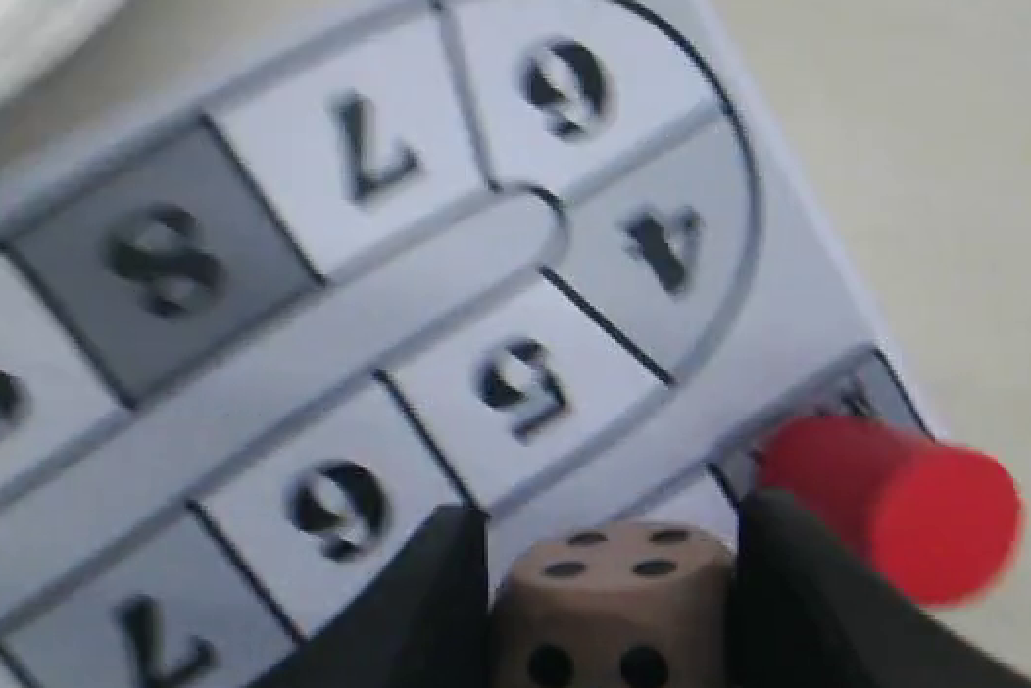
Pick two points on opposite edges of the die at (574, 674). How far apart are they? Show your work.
Actual size ≈ 2.8 cm
Edges: (492, 680), (727, 664)
Size in the image = √((727 − 492)² + (680 − 664)²) = 236 px
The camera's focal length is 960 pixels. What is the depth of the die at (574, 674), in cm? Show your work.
Distance = focal length × actual size / size in the image = 960 × 2.8 / 236 = 11.4 cm
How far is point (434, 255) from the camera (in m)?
0.218
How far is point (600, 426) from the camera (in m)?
0.230
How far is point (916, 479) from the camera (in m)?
0.189
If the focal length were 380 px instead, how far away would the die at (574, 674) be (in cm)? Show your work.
Distance = focal length × actual size / size in the image = 380 × 2.8 / 236 = 4.5 cm
